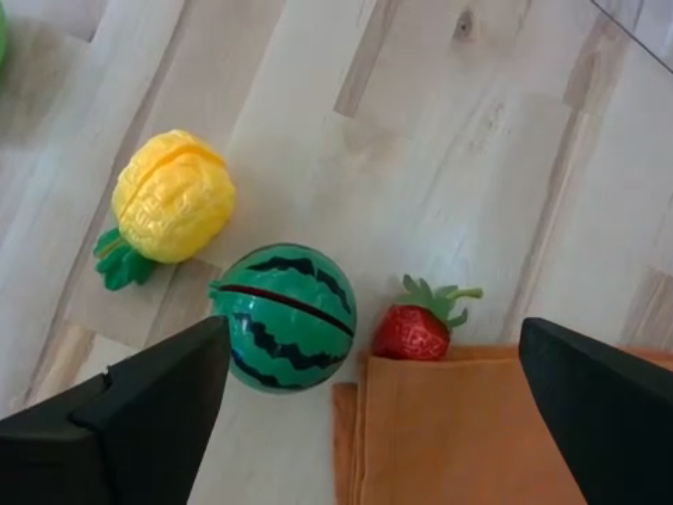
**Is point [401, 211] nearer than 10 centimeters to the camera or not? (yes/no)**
no

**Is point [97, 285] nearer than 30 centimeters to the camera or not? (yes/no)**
yes

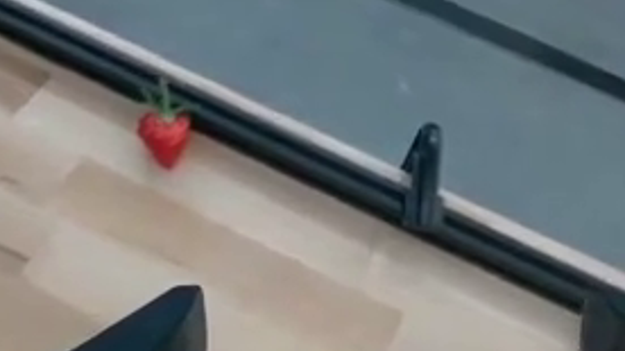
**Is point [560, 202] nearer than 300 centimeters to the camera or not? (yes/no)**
yes

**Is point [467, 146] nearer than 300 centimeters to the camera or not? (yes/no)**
yes

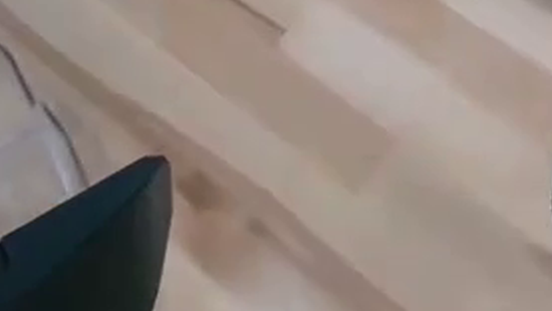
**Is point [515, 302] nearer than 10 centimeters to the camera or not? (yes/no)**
no

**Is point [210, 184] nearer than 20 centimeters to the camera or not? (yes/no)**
no

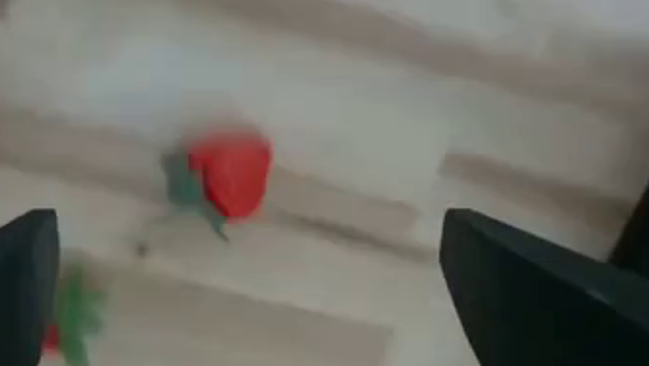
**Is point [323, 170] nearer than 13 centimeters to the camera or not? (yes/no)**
no

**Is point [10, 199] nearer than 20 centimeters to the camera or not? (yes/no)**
no

